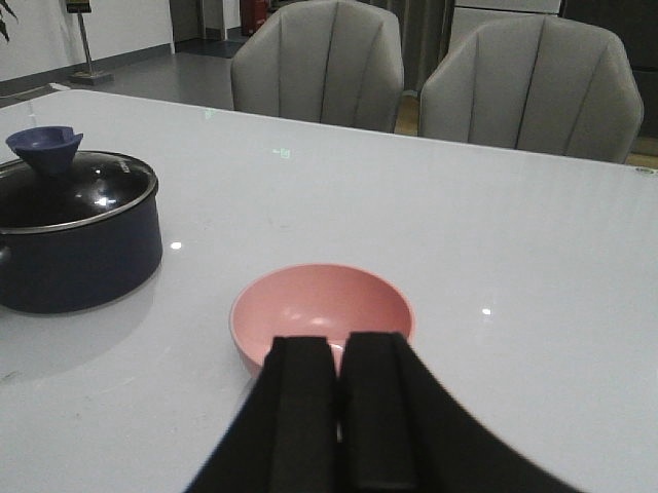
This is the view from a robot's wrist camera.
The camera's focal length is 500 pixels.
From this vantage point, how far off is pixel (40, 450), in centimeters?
32.7 cm
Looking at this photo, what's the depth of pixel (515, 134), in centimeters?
124.8 cm
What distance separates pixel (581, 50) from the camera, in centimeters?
114.5 cm
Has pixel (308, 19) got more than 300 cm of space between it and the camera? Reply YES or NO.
NO
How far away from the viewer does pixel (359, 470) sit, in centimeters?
7.1 cm
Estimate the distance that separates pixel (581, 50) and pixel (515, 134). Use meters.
0.223 m
